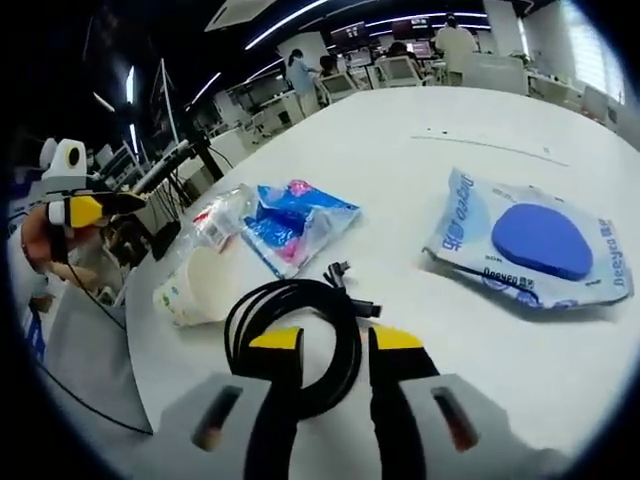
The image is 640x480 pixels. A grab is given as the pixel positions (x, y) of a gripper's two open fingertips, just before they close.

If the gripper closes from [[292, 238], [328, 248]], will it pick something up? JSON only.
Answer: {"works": true}

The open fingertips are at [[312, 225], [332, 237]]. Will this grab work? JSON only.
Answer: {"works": true}

